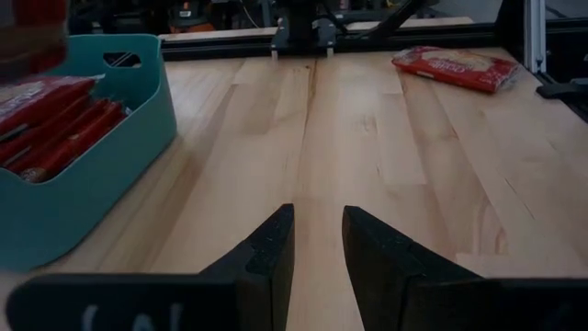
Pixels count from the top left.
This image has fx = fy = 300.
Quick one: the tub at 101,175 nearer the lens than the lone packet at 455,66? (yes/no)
yes
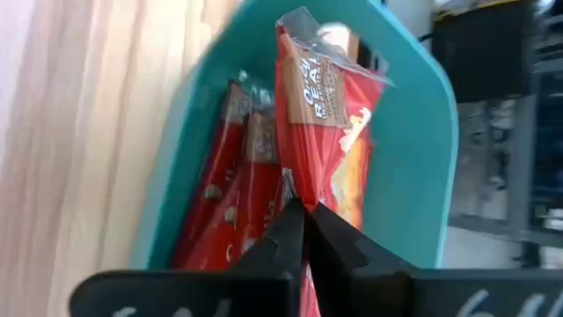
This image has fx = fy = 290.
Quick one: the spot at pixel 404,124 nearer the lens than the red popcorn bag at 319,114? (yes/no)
no
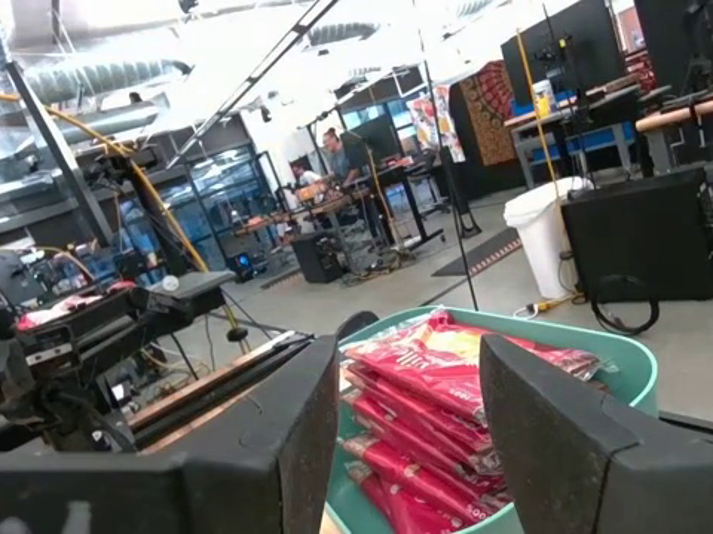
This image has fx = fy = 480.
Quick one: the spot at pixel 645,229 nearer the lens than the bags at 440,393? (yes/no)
no
